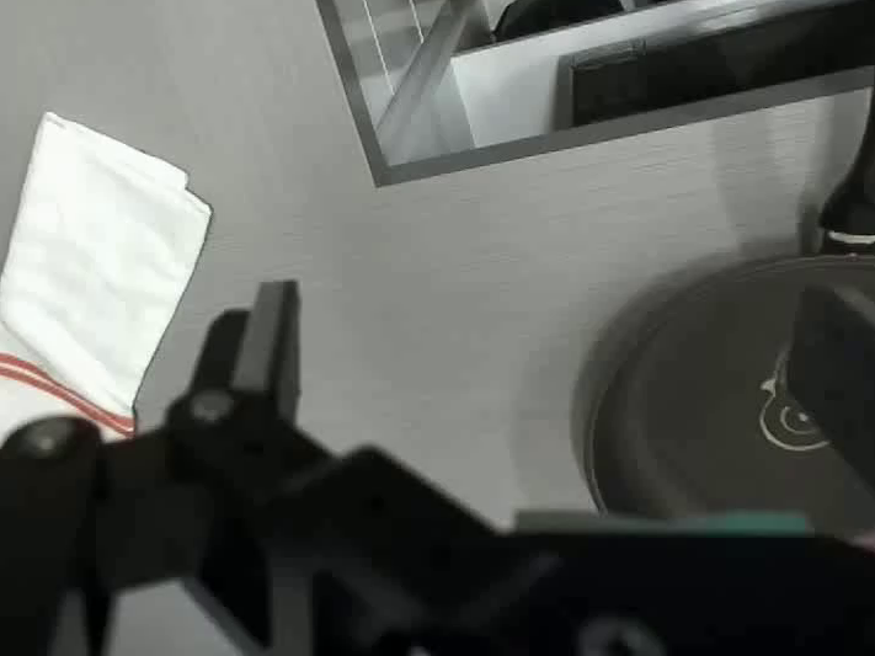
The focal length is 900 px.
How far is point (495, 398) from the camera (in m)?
0.74
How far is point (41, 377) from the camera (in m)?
0.84
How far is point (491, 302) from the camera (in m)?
0.70
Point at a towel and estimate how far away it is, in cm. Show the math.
Location: (111, 220)
Edge pixels: (2, 274), (171, 318)
Size in pixels = √((171 − 2)² + (318 − 274)²) = 175 px
True size ≈ 16.0 cm
Distance from the camera = focal length × true size / size in pixels = 900 × 16.0 / 175 = 82.3 cm
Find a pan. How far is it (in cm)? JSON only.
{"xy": [702, 442], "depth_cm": 69.3}
